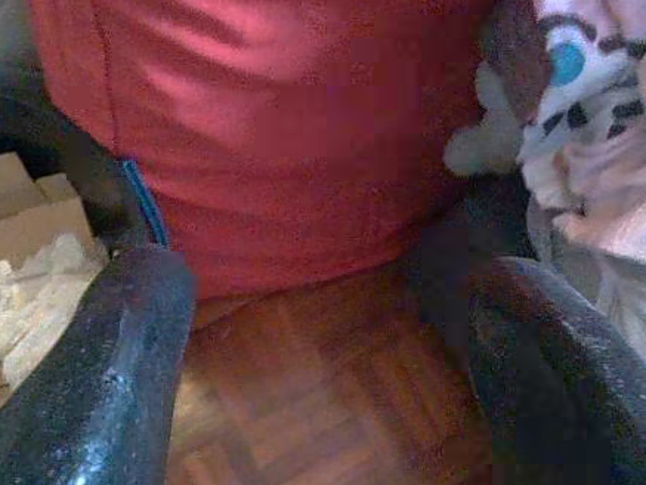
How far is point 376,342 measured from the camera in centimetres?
73.6

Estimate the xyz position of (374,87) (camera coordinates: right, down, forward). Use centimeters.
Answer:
(3.8, -11.7, 45.5)

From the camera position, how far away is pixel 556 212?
0.44 metres

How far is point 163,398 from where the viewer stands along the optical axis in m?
0.08

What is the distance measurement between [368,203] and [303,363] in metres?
0.21

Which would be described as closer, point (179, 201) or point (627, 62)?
point (627, 62)

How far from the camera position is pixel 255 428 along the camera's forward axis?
26.20 inches

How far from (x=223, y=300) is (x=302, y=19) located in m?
0.44

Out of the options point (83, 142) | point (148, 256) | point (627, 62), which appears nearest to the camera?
point (148, 256)

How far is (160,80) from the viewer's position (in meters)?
0.35

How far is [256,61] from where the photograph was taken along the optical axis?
36.0cm

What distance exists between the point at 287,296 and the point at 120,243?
11.32 inches

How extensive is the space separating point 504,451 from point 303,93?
35.2 cm

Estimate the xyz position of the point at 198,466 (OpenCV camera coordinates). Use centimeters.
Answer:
(-13.7, 24.5, 63.7)

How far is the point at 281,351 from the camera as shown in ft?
2.32

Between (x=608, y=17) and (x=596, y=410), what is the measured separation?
1.198 feet

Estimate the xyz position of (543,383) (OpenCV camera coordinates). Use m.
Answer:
(0.028, 0.018, 0.078)

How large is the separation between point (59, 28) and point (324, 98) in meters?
0.18

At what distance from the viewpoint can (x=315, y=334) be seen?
725 millimetres

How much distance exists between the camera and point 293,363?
705 millimetres

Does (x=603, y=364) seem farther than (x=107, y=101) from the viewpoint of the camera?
No

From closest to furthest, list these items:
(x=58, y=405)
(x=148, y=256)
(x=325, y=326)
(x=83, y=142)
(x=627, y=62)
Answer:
1. (x=58, y=405)
2. (x=148, y=256)
3. (x=627, y=62)
4. (x=83, y=142)
5. (x=325, y=326)
